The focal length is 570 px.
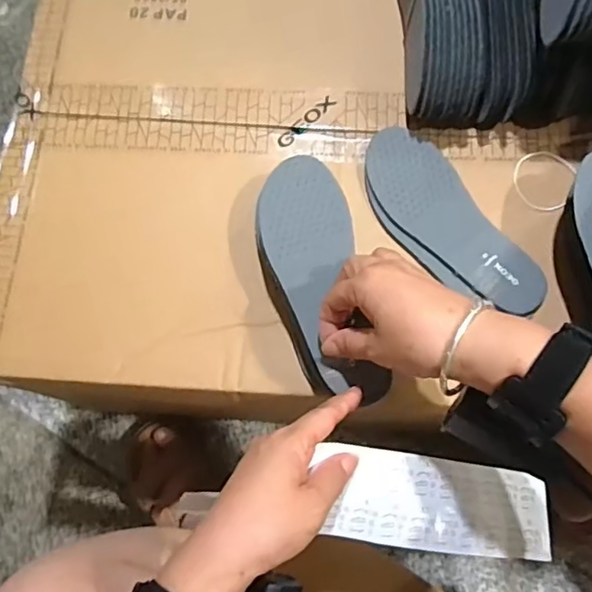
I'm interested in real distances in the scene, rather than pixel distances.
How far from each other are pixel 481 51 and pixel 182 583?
435 mm

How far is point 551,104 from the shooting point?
486 mm

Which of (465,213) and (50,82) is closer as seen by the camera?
(465,213)

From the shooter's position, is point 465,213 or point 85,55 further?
point 85,55

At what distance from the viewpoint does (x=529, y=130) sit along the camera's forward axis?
0.508 metres

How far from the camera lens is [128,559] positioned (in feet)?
1.263

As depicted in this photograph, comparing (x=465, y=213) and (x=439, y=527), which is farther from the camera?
(x=465, y=213)

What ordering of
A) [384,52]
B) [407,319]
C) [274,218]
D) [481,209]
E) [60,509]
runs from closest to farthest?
1. [407,319]
2. [274,218]
3. [481,209]
4. [384,52]
5. [60,509]

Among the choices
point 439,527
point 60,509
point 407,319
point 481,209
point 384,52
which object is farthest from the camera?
point 60,509

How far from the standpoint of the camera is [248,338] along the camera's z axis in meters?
0.467

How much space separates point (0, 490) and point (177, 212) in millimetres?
505

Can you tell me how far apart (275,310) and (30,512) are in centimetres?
50.3

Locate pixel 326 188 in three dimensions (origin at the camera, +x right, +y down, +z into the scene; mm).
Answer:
(24, -86, 453)

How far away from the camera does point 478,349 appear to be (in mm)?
307

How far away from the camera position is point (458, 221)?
1.565ft

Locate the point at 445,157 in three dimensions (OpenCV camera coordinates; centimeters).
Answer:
(13.1, -12.2, 49.9)

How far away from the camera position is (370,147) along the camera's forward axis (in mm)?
502

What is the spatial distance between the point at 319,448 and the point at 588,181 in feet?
0.944

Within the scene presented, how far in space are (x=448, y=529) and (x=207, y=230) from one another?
30.1 centimetres

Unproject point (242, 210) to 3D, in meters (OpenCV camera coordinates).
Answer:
(-0.047, -0.074, 0.494)

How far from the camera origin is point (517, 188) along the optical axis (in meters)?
0.493

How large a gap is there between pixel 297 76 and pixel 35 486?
61.4cm

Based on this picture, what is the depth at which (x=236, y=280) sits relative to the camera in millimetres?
480
